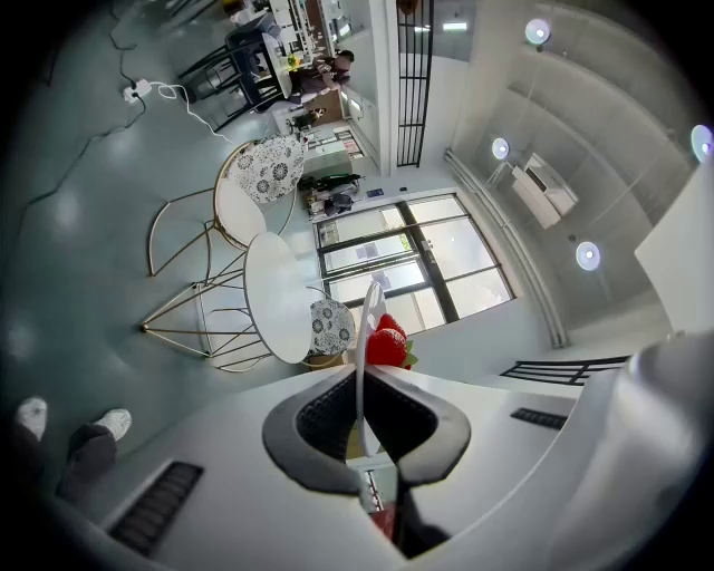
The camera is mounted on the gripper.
Need depth of pixel (473, 164) from the camera. I need it in feet. Number only.
Answer:
12.2
From where the camera sits, does the table @ (276, 296) lie nearer than pixel (440, 168)? (Y/N)
Answer:
Y
Tell me how far into the scene pixel (280, 182) sits, measured from the camera. I need it in feet. Number only.
Answer:
2.5
Which is farther away in this picture, pixel (275, 274) or pixel (455, 270)?
Answer:
pixel (455, 270)
